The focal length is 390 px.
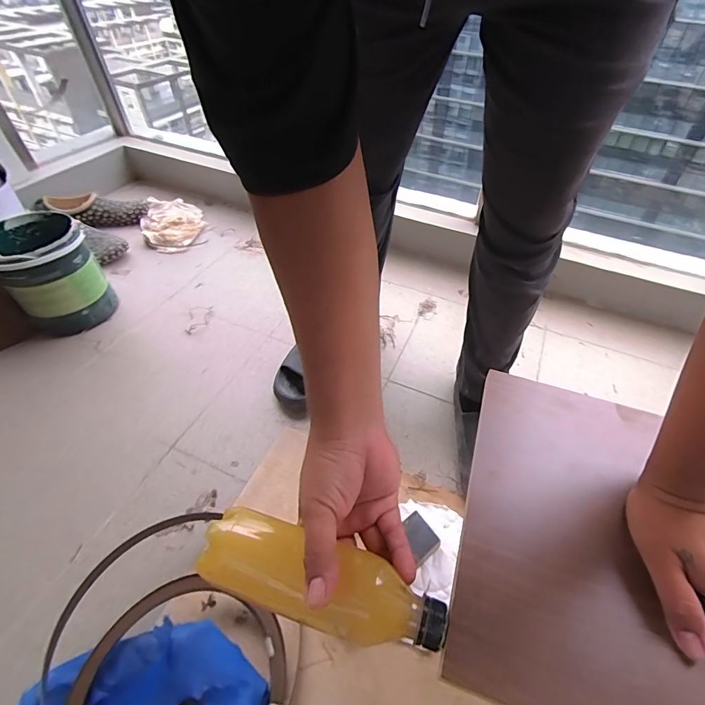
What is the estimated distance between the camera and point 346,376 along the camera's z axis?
329 millimetres

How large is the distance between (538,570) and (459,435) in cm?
40.6

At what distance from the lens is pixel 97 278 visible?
2.938 feet

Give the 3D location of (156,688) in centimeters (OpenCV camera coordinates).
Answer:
(-21.1, 36.6, 50.2)

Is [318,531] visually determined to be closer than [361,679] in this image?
Yes

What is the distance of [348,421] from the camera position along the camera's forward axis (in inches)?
12.91

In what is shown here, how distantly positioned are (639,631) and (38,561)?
2.522 feet

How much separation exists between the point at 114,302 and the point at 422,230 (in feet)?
2.590

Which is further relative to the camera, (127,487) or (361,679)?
(127,487)

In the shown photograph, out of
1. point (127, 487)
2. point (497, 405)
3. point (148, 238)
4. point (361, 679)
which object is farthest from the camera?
point (148, 238)

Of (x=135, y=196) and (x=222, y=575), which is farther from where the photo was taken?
(x=135, y=196)

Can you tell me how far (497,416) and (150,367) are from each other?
73.7cm

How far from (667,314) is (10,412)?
4.771ft

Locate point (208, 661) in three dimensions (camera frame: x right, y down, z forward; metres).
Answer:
(-0.164, 0.358, 0.524)

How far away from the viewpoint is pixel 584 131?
382mm

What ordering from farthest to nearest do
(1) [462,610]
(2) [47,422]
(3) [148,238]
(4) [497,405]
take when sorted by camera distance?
(3) [148,238], (2) [47,422], (4) [497,405], (1) [462,610]

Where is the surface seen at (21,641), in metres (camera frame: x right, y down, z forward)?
(-0.430, 0.372, 0.607)

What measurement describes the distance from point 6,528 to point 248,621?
41.8 cm

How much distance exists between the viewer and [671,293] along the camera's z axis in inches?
34.46

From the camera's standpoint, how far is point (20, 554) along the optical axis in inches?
26.40

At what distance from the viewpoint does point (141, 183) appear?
124.4 cm

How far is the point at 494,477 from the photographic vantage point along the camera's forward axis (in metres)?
0.357

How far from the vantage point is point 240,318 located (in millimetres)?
946
